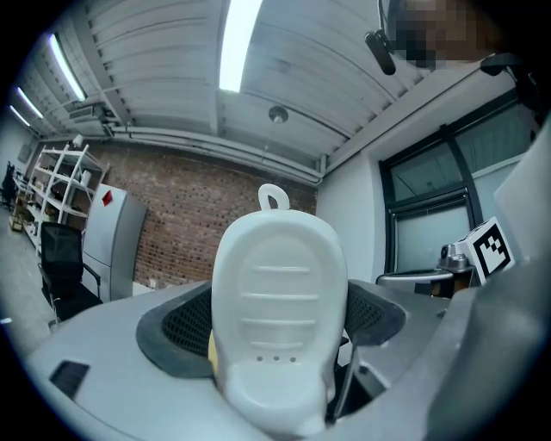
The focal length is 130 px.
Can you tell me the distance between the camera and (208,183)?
66.56 inches

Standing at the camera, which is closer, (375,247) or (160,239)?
(375,247)

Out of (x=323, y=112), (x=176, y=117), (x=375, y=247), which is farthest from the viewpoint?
(x=176, y=117)

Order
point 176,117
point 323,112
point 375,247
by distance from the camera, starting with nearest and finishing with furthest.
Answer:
point 375,247
point 323,112
point 176,117

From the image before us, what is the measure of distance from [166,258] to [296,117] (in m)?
2.420

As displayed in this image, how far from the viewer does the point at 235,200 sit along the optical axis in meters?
1.786

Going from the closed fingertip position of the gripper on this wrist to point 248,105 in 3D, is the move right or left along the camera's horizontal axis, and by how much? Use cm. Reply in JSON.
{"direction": "left", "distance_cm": 35.2}

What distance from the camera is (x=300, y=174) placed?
74.29 inches

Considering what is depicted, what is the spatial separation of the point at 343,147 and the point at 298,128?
685mm

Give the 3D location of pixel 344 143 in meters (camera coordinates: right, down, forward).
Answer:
(0.949, -1.067, 1.556)

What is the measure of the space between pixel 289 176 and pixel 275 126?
0.785 m

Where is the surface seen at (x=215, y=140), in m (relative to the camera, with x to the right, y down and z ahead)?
(-0.787, -1.004, 1.425)

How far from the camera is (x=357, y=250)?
123.0cm

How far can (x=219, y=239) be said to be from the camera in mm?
1635

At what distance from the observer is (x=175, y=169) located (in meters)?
1.544

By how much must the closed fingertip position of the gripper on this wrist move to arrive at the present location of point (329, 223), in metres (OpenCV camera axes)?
(0.735, 0.009, 1.670)

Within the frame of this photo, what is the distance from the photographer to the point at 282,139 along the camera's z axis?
68.48 inches

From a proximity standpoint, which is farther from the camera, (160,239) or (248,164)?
(248,164)

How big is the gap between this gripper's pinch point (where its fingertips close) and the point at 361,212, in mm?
1503

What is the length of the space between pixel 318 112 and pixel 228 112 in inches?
44.32

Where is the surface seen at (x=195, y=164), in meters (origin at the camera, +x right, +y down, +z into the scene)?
(-1.220, -0.819, 1.657)

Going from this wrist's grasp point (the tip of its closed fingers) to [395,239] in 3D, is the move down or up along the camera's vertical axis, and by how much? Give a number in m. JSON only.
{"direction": "down", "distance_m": 0.166}

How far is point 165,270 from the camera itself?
1.313 m

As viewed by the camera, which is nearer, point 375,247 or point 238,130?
point 375,247

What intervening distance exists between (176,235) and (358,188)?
2365 mm

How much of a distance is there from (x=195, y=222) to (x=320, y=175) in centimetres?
190.0

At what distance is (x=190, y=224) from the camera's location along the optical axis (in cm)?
153.0
